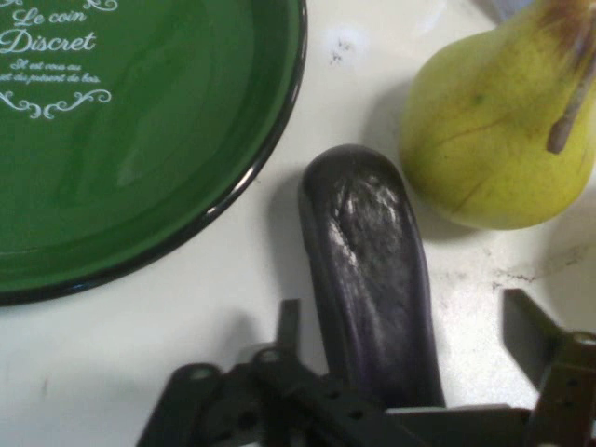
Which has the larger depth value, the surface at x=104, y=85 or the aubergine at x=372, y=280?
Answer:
The surface at x=104, y=85 is further away.
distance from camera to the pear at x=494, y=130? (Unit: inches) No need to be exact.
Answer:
About 7 in.
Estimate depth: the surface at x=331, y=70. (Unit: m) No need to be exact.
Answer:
That's 0.25 m.
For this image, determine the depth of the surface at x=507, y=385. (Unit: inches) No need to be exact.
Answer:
Roughly 9 in from the viewpoint.
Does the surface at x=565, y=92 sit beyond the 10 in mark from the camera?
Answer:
nope
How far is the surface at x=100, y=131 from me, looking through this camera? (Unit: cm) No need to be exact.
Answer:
It's roughly 23 cm from the lens.
